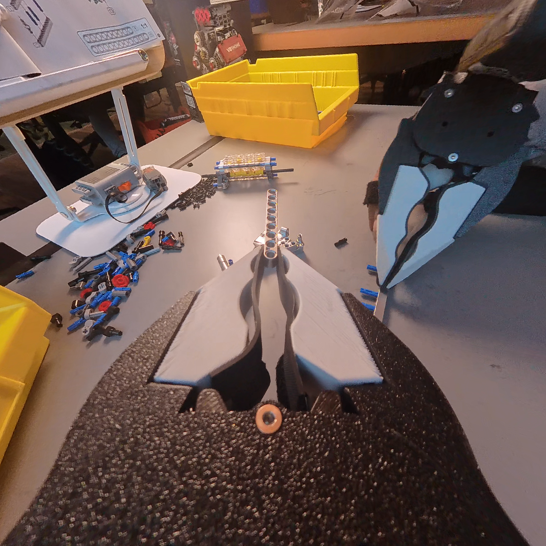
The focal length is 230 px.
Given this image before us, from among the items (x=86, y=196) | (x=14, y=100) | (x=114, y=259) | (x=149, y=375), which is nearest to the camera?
(x=149, y=375)

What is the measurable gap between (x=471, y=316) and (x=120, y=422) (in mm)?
253

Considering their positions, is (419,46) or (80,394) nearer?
(80,394)

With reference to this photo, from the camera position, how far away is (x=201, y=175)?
16.51 inches

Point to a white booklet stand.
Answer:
(118, 206)

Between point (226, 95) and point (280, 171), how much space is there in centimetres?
22.0

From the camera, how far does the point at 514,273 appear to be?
222 mm

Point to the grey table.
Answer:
(443, 384)

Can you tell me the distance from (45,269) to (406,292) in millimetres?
424

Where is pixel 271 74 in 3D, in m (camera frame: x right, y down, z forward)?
(-0.005, -0.481, 0.558)

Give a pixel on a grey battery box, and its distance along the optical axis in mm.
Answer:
[108, 183], 343 mm

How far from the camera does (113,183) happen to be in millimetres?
349

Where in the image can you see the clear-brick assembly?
(245, 171)

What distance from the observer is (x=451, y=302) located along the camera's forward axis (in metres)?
0.209

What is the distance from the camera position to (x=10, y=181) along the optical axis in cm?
214.8

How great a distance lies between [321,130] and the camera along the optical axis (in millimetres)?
409

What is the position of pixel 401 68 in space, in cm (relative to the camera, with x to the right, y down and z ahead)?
(28.9, -46.2, 51.8)

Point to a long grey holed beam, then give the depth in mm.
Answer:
[271, 215], 146 mm

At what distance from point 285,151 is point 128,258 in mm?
344

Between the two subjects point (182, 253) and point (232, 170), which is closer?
point (182, 253)

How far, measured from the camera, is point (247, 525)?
1.50 inches

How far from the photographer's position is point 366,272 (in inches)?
9.47

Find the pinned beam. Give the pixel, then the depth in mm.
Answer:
(378, 298), 218 mm
